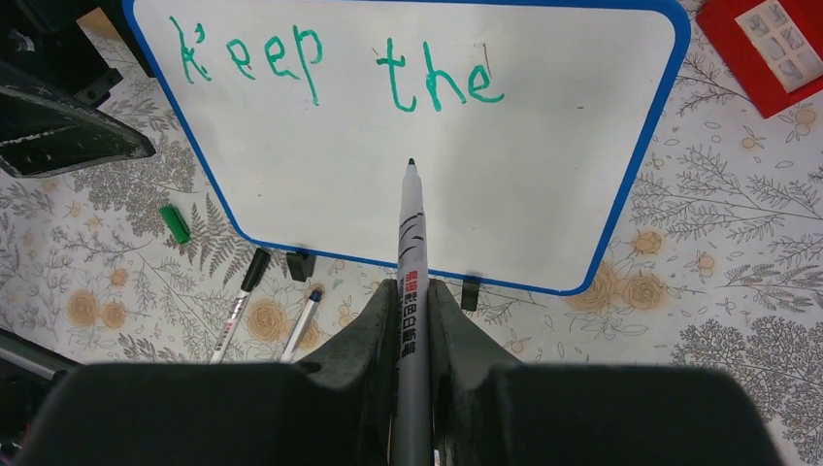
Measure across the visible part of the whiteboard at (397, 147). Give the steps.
Physical size: about 29.7 cm
Endpoints: (194, 147), (645, 147)
Size in the image = 645 - 194 = 451 px
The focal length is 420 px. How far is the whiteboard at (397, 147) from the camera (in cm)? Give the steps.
Distance = focal length * physical size / size in the image = 420 * 29.7 / 451 = 27.7 cm
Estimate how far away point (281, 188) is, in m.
0.32
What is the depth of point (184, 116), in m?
0.29
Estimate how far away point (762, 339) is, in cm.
31.4
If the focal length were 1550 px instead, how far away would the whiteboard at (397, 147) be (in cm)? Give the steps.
Distance = focal length * physical size / size in the image = 1550 * 29.7 / 451 = 102.1 cm
